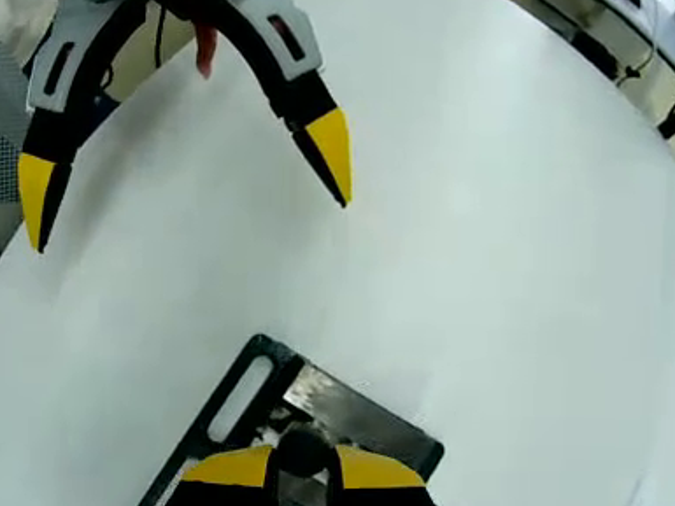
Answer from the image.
which one closer to camera, the spot at (x=148, y=345) or the dark rubber stopper @ (x=304, y=447)? -> the dark rubber stopper @ (x=304, y=447)
Ranking the spot at (x=288, y=492) and the vise @ (x=241, y=396) by distance from the camera, which comes out farther? -> the vise @ (x=241, y=396)
Which one's further back, the spot at (x=234, y=91) or the spot at (x=213, y=317)? -> the spot at (x=234, y=91)
What depth would a depth sensor at the camera report for the spot at (x=291, y=337)? -> 20.6cm
I want to know how far the spot at (x=344, y=340) is from the camera. -> 21.1cm
camera to the spot at (x=397, y=331) distance pls -> 21.9cm
